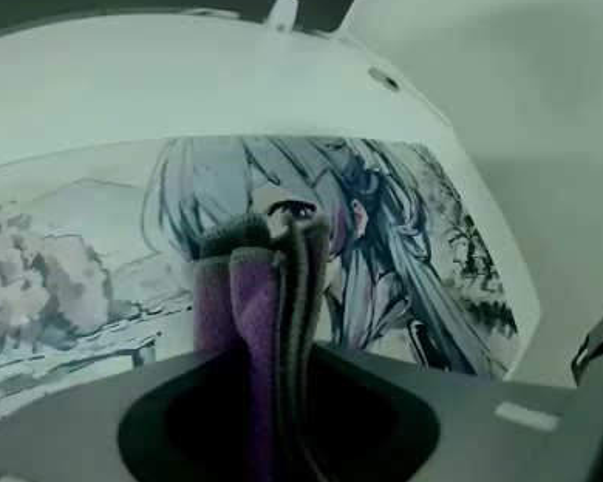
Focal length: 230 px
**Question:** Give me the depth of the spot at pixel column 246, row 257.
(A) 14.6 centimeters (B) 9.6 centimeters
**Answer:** (B) 9.6 centimeters

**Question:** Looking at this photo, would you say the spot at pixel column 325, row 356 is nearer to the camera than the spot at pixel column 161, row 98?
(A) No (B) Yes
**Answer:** (B) Yes

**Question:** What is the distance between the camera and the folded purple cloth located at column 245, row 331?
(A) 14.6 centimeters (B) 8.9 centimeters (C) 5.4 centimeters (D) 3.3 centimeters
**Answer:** (B) 8.9 centimeters

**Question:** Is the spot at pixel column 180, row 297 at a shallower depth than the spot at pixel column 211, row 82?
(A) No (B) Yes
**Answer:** (B) Yes

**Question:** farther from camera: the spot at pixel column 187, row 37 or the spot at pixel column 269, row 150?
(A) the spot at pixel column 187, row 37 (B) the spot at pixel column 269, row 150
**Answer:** (A) the spot at pixel column 187, row 37

